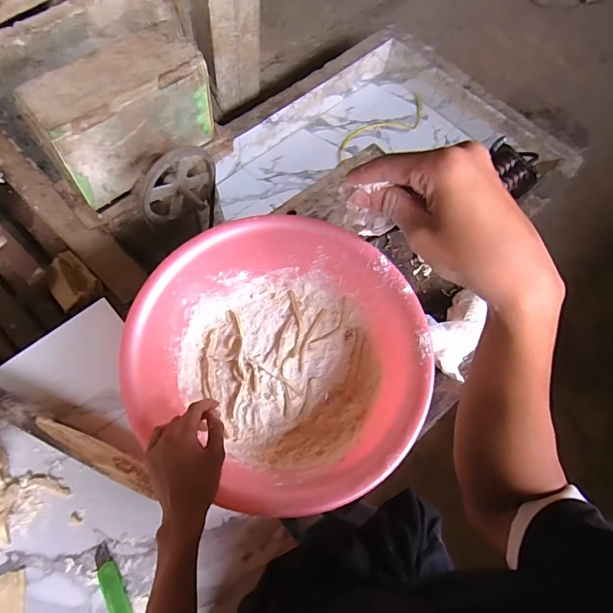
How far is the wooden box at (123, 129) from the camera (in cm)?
90.0
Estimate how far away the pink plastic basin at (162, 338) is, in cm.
61.9
